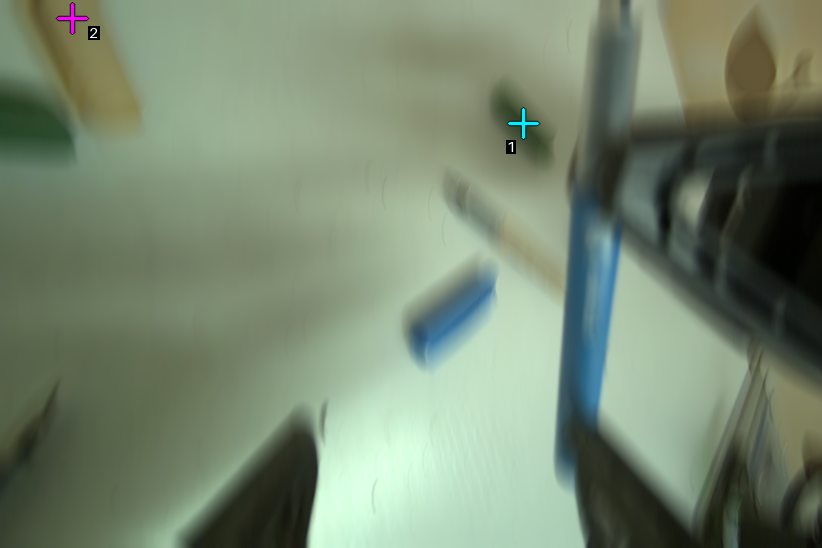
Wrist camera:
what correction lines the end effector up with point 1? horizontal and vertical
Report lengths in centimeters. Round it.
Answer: Depth aside, aligning with point 1 needs a move of 5 cm right and 4 cm up.
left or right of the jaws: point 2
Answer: To line up with point 2, the gripper must shift left.
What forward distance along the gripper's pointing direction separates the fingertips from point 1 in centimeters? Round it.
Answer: Projected onto the approach axis, the distance from the fingertips to point 1 comes to 19 cm.
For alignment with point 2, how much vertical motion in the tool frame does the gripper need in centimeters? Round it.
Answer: From the hand camera's perspective, point 2 is offset from the gripper centerline by 9 cm up.
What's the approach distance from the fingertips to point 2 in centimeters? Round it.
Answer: The forward offset of point 2 from the gripper's fingertips along the gripper's pointing direction is 6 cm.
